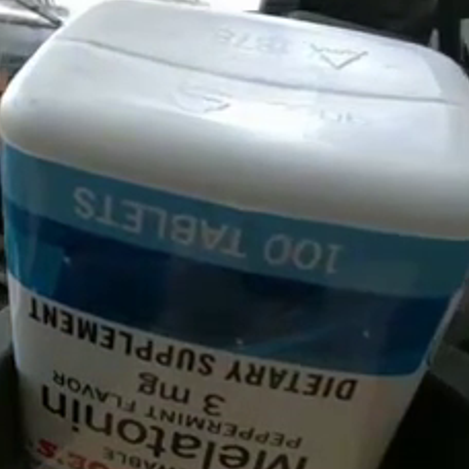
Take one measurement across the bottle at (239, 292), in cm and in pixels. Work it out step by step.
Physical span ≈ 4.8 cm
Edge pixels: (11, 292), (461, 292)
Span in the image = 461 - 11 = 450 px
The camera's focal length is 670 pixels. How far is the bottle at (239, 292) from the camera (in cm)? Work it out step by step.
Distance = focal length * physical span / span in the image = 670 * 4.8 / 450 = 7.1 cm
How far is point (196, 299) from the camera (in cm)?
6.8
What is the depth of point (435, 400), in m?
0.076
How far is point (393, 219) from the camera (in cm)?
6.1
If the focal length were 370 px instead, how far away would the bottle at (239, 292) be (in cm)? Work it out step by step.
Distance = focal length * physical span / span in the image = 370 * 4.8 / 450 = 3.9 cm
